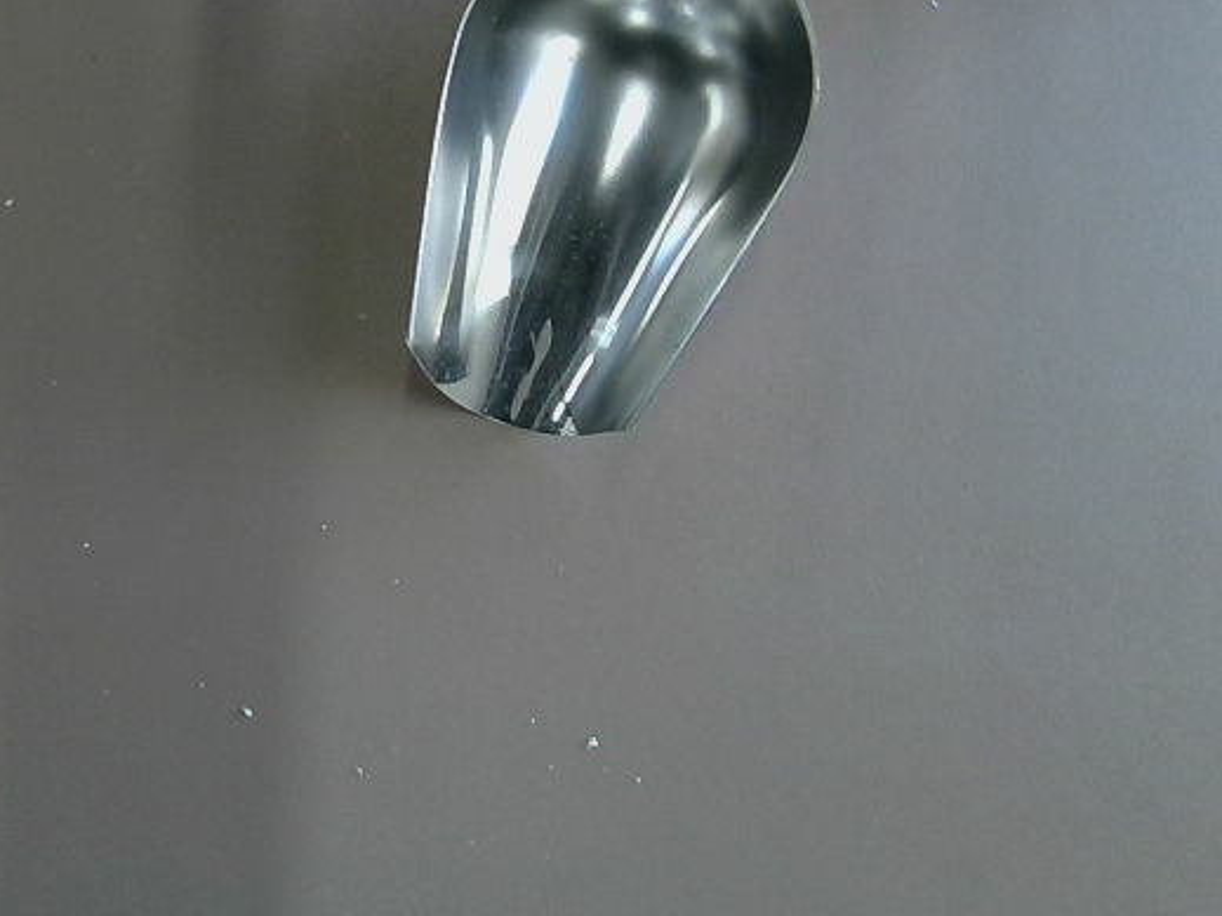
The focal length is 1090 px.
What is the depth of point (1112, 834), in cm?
33.5
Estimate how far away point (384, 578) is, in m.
0.33
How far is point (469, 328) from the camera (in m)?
0.31
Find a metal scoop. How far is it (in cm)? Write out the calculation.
Position in the image: (611, 236)
Opposite edges: (453, 52), (799, 151)
Size in pixels = sqrt((799 - 453)^2 + (151 - 52)^2) = 360 px
True size: about 9.8 cm
Distance = focal length * true size / size in pixels = 1090 * 9.8 / 360 = 29.7 cm
